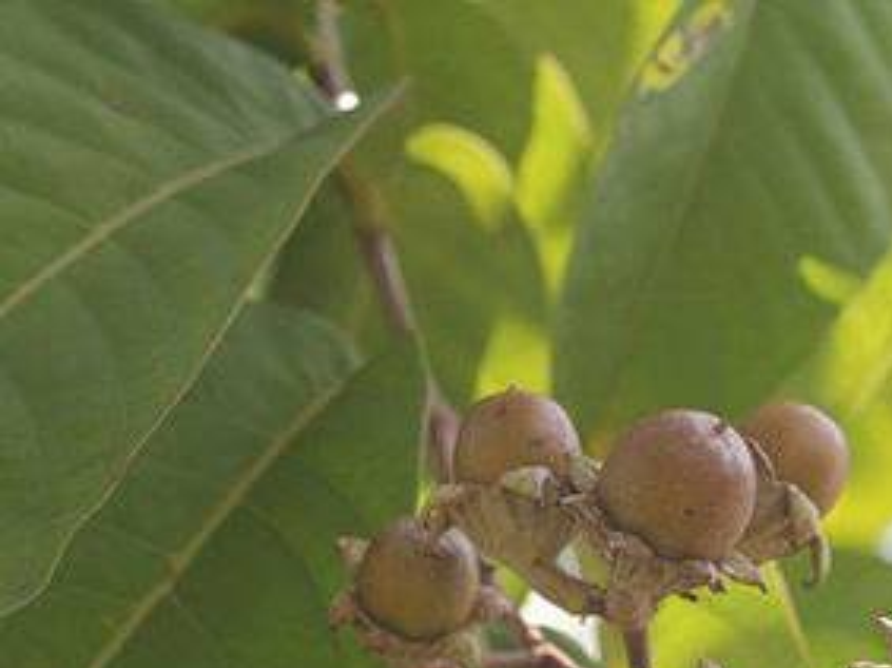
Which is closer to the camera if you compare the round brown fruit seen at x=681, y=485 and the spot at pixel x=874, y=286? Answer: The round brown fruit seen at x=681, y=485.
Along the optical axis, what's the offset from the spot at pixel x=64, y=210 to the spot at pixel x=729, y=39? Answer: 78 mm.
What's the distance from my viewpoint to the spot at pixel x=61, y=150? Answer: 517 mm.
Estimate the true distance between the spot at pixel x=61, y=150 and the round brown fruit seen at x=681, y=485. Answer: 102 mm.
What is the direct line distance between the spot at pixel x=64, y=210 and the spot at pixel x=874, y=286? Answer: 156 mm.
